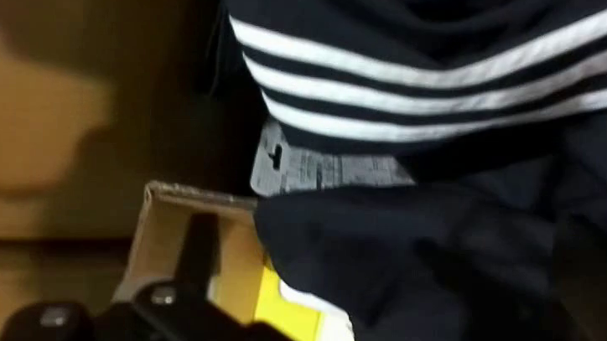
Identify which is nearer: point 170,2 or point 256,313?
point 170,2

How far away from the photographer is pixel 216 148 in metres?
0.420

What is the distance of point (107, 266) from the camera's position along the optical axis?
1.179 feet

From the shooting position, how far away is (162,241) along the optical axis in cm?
35.4

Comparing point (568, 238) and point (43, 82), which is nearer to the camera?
point (568, 238)

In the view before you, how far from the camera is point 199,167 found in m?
0.411

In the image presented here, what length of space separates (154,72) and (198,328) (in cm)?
27.3

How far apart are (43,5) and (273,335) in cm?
24.4

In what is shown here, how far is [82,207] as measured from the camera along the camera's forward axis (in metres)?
0.336

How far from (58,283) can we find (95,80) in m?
0.113

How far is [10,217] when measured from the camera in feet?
0.982

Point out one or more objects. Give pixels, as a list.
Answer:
- printed card (321,169)

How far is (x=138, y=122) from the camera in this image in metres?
0.354

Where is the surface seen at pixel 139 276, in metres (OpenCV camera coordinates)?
(-0.092, 0.059, 0.341)

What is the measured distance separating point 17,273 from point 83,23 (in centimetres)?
13.3

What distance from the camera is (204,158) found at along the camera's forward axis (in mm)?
412

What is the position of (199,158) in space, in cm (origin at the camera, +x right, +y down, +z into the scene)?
(-7.0, -0.8, 40.7)

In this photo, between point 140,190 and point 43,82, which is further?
point 140,190
